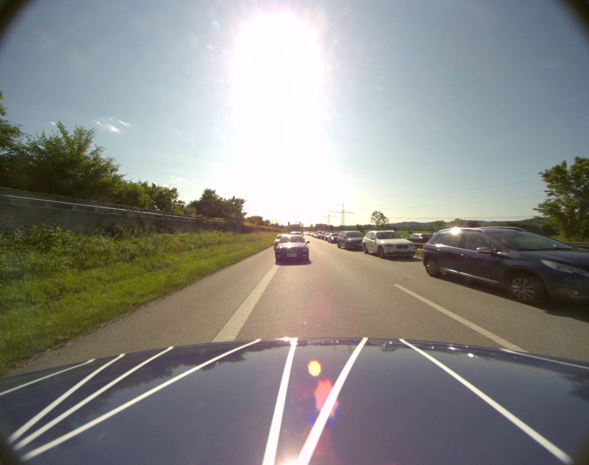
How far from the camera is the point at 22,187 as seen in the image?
23.8 ft

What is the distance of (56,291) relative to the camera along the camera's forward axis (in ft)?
18.2

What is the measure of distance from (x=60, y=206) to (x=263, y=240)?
30.2 metres

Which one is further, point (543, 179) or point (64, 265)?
point (543, 179)

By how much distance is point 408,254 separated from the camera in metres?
10.4

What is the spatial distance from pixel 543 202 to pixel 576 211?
230 cm

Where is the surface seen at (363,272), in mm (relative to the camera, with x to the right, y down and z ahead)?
(2752, 1510, 8391)

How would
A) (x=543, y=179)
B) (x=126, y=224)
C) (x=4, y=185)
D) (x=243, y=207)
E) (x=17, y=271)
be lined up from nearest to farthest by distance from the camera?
(x=17, y=271) → (x=4, y=185) → (x=126, y=224) → (x=543, y=179) → (x=243, y=207)

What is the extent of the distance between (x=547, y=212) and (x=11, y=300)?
33194mm

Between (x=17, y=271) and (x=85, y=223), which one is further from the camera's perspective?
(x=85, y=223)

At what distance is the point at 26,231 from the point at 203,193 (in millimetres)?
18575

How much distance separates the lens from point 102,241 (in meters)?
8.56

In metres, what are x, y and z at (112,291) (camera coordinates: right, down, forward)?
(-5.63, 1.75, 6.37)

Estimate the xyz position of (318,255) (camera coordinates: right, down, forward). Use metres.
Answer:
(1.55, 1.47, 14.30)

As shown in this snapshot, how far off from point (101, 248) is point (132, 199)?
16.3ft

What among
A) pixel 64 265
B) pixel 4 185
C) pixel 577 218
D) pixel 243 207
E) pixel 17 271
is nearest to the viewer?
pixel 17 271

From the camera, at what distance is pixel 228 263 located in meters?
12.0

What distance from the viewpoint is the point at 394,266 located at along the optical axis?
9.43 m

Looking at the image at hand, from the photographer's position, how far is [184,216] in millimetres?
15911

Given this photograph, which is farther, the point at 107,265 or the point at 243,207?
the point at 243,207

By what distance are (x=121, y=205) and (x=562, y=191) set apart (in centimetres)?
3498

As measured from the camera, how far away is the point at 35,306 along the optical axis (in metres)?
4.87

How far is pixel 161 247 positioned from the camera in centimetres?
1104
